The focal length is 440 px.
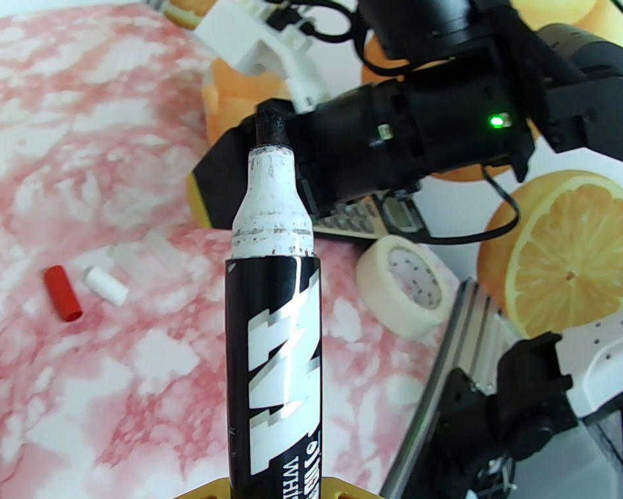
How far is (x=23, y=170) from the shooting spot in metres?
0.305

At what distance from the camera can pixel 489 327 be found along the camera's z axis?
0.593m

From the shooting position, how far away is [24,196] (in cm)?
29.2

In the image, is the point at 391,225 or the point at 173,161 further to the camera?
the point at 391,225

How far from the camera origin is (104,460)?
0.217 metres

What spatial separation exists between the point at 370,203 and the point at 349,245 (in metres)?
0.076

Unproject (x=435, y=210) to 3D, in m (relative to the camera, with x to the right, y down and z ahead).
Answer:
(0.185, -0.059, 0.639)

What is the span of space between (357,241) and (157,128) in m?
0.253

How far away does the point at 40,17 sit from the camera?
1.483ft

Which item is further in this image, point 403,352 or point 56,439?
point 403,352

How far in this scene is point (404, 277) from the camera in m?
0.484

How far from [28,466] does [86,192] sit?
22.8 centimetres

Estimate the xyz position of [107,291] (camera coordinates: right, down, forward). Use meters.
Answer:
(-0.141, 0.028, 0.280)

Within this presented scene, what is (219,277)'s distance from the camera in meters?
0.363

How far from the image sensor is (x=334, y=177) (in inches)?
8.93

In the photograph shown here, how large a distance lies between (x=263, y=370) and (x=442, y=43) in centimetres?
15.9

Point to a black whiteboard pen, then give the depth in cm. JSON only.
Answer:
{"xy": [271, 347], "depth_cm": 6.2}
